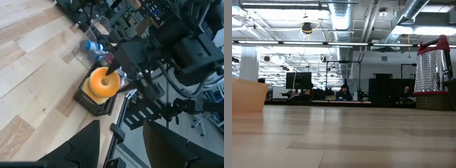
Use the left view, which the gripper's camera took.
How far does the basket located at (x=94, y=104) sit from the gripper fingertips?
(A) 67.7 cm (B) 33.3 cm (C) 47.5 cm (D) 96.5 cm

B

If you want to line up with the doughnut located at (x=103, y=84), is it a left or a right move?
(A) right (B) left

B

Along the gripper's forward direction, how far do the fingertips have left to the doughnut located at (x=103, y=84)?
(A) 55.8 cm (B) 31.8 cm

B

